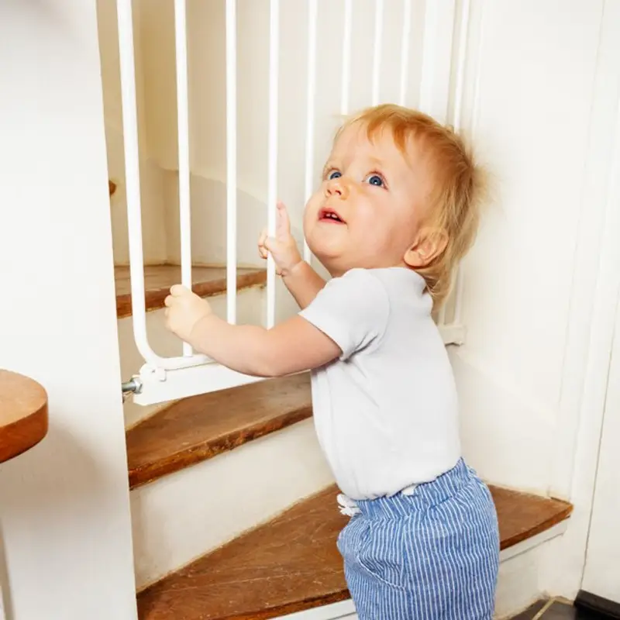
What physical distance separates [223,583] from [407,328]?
0.56 meters

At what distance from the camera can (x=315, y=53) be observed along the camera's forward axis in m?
1.04

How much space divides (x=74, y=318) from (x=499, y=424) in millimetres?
1011

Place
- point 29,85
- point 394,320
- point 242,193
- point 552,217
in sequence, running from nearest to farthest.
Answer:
1. point 29,85
2. point 394,320
3. point 552,217
4. point 242,193

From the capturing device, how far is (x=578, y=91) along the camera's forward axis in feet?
4.06

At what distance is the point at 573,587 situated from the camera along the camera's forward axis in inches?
55.4

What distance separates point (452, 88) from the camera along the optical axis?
1.34 metres

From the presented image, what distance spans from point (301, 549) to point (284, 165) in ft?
2.85

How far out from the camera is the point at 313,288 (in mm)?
1037

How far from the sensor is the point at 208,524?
3.76 feet

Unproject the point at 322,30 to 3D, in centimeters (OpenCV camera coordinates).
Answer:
(3, -61, 136)

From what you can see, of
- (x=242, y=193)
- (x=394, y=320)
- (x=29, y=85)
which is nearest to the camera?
(x=29, y=85)

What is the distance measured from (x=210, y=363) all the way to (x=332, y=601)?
1.53 ft

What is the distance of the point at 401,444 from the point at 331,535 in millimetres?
423

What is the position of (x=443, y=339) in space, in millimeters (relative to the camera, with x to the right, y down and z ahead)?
(298, 65, 1387)

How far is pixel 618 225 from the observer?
1237 mm

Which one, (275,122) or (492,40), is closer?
(275,122)

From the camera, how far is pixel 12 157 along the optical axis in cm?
71

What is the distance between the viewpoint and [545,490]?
4.69 feet

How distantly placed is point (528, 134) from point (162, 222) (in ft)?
3.66

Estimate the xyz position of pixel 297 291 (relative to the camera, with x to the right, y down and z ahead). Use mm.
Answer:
(-21, -32, 1040)

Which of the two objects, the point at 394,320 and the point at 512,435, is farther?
the point at 512,435
